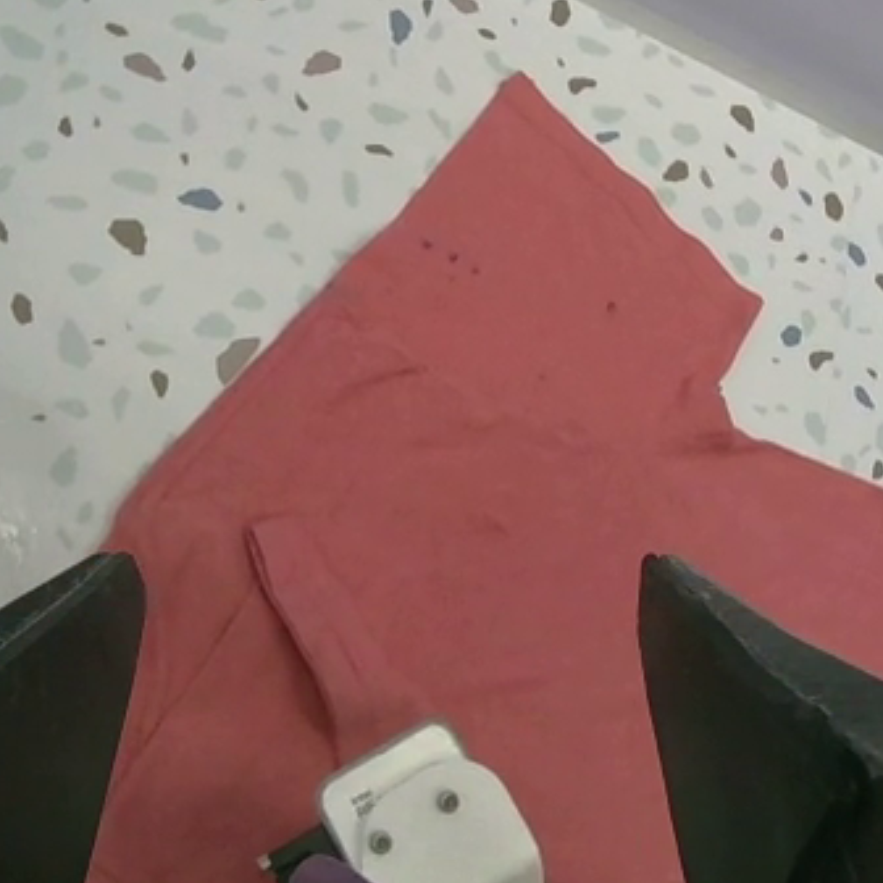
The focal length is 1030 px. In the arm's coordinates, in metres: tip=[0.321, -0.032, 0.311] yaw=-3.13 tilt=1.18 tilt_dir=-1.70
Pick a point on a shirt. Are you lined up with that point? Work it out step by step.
Shirt: at (387, 568)
Going straight down, the gripper lands at: (173, 676)
Offset right in the picture ~ 0.091 m
Offset up in the picture ~ 0.050 m
Picture right, in the arm's axes = (cos(yaw), sin(yaw)) = (cos(-3.13), sin(-3.13)) = (-1.000, -0.012)
Picture up, in the arm's axes = (-sin(yaw), cos(yaw)) = (0.012, -1.000)
Move = offset right * picture right + offset up * picture up = 0.091 * (-1.000, -0.012) + 0.050 * (0.012, -1.000) = (-0.090, -0.051) m
Target = tip + move = (0.321, -0.032) + (-0.090, -0.051) = (0.231, -0.083) m
Distance to move = sqrt((-0.090)**2 + (-0.051)**2) = 0.103 m
Lined up (within 0.02 m)? 0.103 >= 0.02, so no
